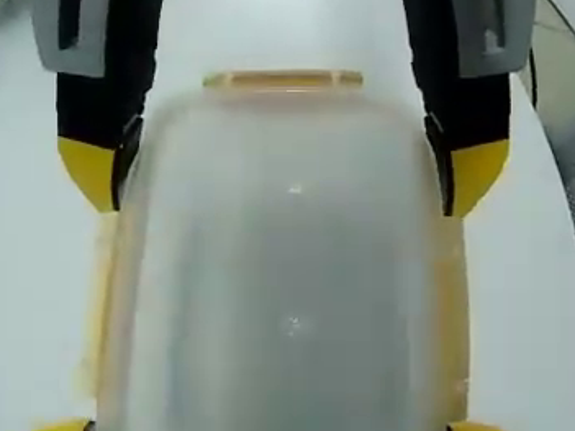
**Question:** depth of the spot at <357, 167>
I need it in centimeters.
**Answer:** Roughly 18.3 cm

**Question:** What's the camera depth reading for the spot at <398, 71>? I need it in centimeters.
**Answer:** Roughly 22.1 cm

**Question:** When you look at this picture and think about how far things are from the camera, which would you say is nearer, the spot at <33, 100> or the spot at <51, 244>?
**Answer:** The spot at <51, 244>

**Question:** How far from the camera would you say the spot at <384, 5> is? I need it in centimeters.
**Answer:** Roughly 25.5 cm

